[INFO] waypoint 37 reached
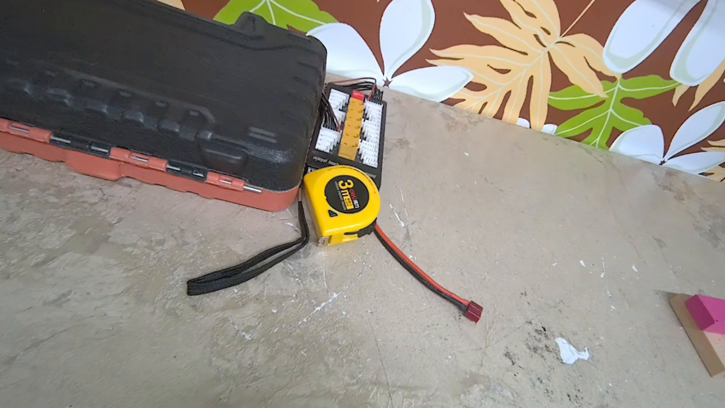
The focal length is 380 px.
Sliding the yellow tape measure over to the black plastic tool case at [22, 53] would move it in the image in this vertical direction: up.
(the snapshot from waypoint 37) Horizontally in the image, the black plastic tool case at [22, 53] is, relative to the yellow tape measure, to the left.
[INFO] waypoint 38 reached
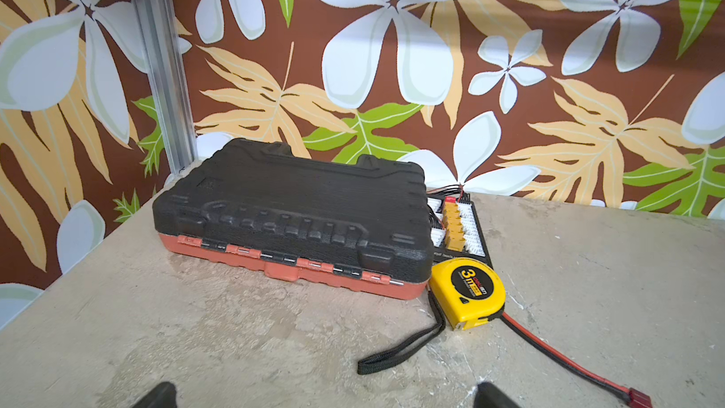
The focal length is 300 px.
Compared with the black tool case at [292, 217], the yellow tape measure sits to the right in the photo.
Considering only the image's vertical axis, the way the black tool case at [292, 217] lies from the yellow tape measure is up.
